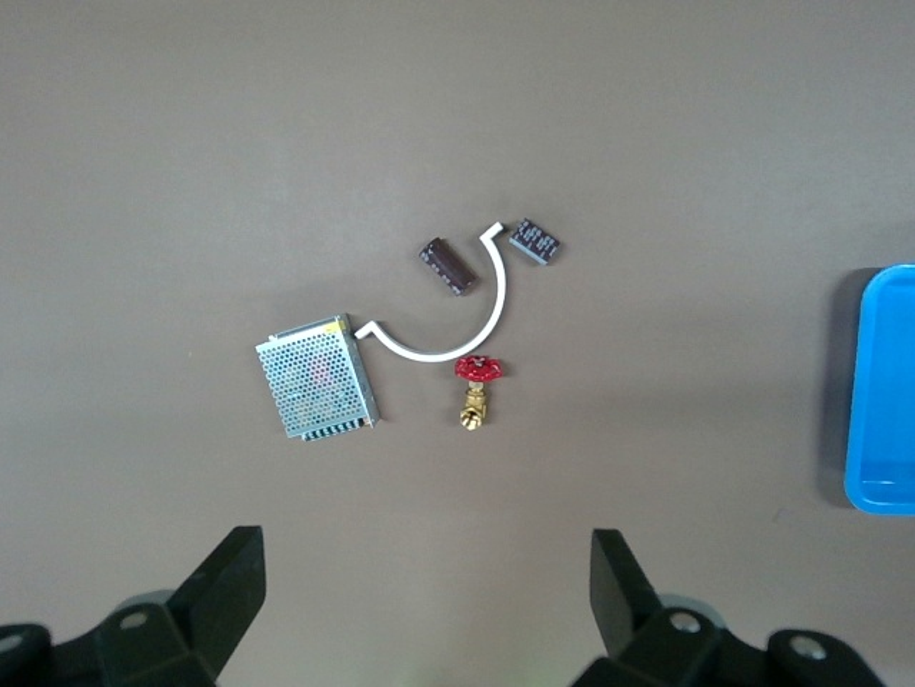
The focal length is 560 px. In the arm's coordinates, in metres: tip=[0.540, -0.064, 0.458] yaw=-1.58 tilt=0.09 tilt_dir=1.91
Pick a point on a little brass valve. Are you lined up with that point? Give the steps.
Little brass valve: at (475, 368)
Going straight down, the gripper lands at: (488, 356)
Gap right in the image ~ -0.013 m
Gap up in the image ~ -0.010 m
Image right, in the arm's axes = (cos(yaw), sin(yaw)) = (cos(-1.58), sin(-1.58)) = (-0.009, -1.000)
Image up, in the arm's axes = (-sin(yaw), cos(yaw)) = (1.000, -0.009)
Move = gap right * image right + gap up * image up = -0.013 * (-0.009, -1.000) + (-0.010) * (1.000, -0.009) = (-0.010, 0.013) m
Target = tip + move = (0.540, -0.064) + (-0.010, 0.013) = (0.530, -0.051) m
Distance to move = sqrt((-0.010)**2 + 0.013**2) = 0.016 m
Lined up (within 0.02 m)? 0.016 < 0.02, so yes
